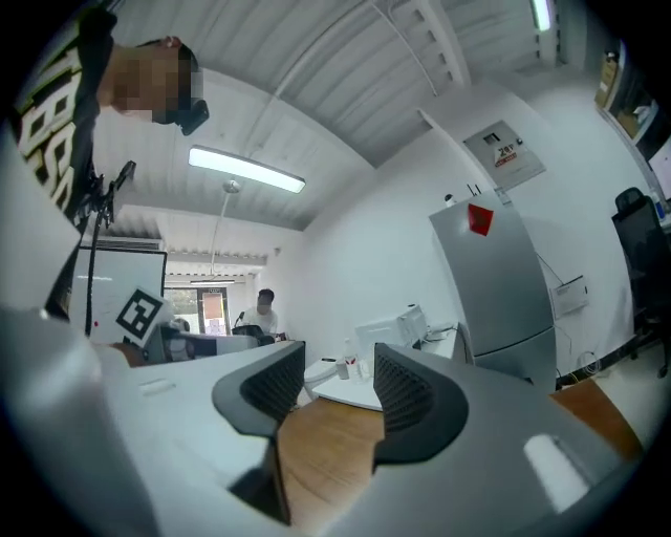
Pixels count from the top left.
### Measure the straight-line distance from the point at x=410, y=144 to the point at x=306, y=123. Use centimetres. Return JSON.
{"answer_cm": 117}

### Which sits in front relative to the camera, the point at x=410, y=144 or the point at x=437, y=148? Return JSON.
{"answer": "point at x=437, y=148"}

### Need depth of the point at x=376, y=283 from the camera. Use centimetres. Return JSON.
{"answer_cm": 174}

